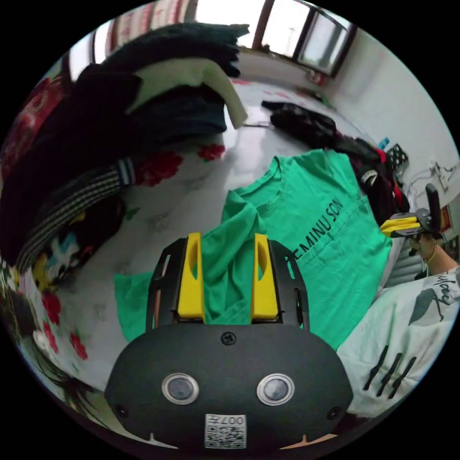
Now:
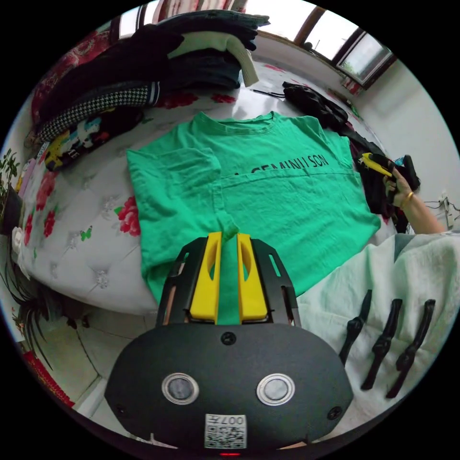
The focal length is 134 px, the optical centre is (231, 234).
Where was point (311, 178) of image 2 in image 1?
[335, 240]
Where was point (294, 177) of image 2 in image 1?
[322, 250]
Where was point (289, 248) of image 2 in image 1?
[328, 324]
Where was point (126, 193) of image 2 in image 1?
hidden
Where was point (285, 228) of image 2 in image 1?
[323, 310]
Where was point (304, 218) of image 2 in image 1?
[336, 290]
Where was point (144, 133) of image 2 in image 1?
[138, 237]
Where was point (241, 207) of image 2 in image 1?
hidden
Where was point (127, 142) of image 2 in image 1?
[122, 253]
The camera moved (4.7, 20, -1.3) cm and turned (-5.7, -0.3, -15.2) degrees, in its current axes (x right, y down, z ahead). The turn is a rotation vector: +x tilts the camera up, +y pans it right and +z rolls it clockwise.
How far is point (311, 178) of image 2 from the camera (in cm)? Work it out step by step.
In image 1: (335, 240)
Lens distortion: too large to triangulate
Estimated depth ≈ 29.5 cm
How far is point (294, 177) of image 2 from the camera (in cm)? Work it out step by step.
In image 1: (322, 250)
Lens distortion: too large to triangulate
Estimated depth ≈ 28.4 cm
